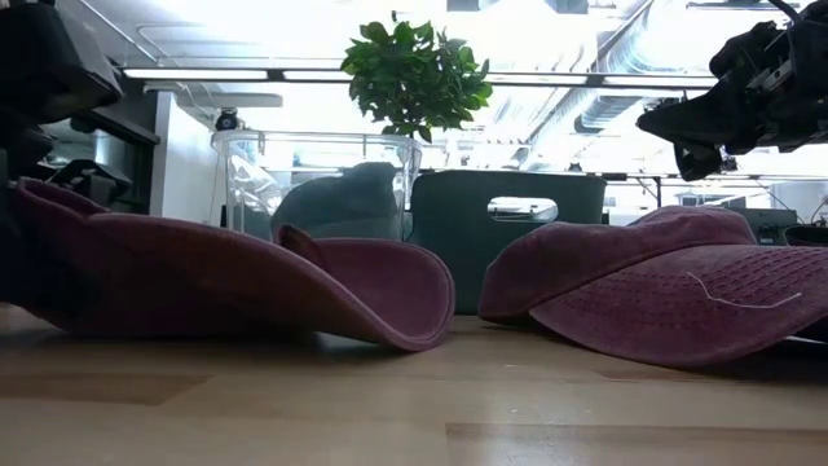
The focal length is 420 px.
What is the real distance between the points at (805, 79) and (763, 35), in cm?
9.9
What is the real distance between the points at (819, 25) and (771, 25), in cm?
5.4
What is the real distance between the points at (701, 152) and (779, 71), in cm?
9.5
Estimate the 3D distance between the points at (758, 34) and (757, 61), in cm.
2.3
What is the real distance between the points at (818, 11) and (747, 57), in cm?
7.6
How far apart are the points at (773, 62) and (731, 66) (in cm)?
3.7
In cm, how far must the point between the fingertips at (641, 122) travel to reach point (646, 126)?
0.8
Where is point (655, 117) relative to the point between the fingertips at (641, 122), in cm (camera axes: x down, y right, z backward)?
-0.3, 0.9, 0.8
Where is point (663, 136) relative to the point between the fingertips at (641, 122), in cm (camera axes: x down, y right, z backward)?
1.4, 2.2, 0.0
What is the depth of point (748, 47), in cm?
39.3
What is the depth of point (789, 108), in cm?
32.9
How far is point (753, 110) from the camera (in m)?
0.367
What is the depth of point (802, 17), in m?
0.406
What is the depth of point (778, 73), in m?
0.336
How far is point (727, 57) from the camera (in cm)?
41.7
